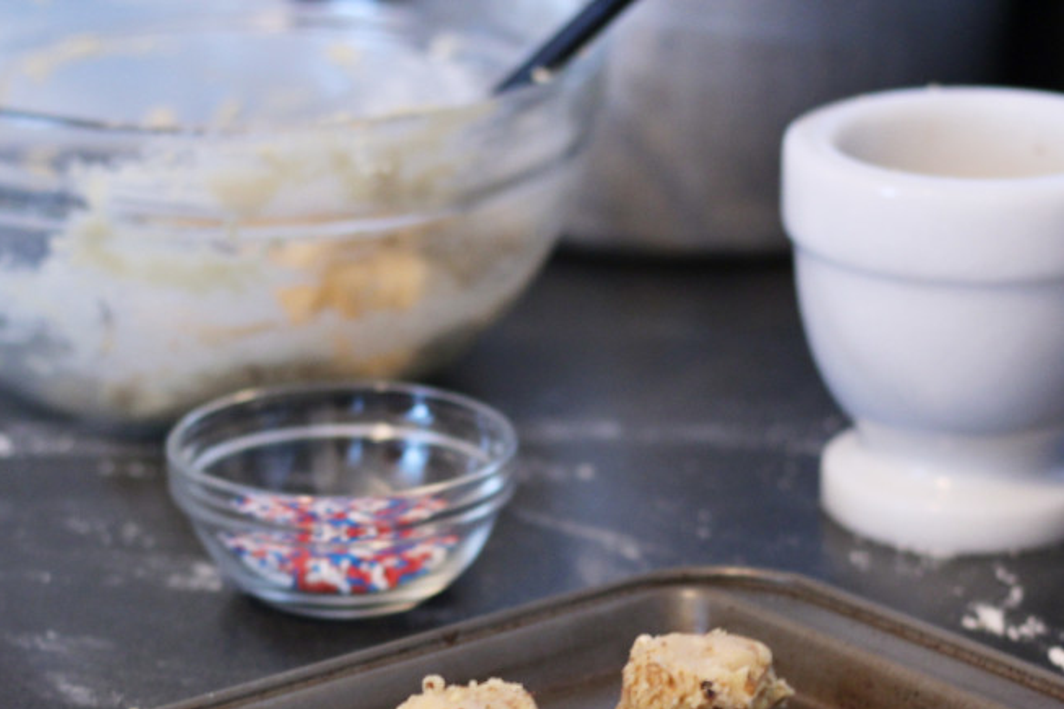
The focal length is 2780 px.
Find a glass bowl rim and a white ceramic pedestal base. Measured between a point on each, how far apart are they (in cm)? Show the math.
Glass bowl rim: at (344, 388), depth ≈ 59.9 cm
White ceramic pedestal base: at (962, 496), depth ≈ 57.9 cm
Gap in the image plane ≈ 13.1 cm
Depth gap = 59.9 − 57.9 = 2.0 cm
Total distance = √(gap in the image plane² + depth gap²) = √(13.1² + 2.0²) = 13.3 cm
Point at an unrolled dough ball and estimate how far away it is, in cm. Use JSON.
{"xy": [696, 696], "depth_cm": 48.8}
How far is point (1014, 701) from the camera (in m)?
0.49
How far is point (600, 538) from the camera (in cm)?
59.3
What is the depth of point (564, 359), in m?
0.70
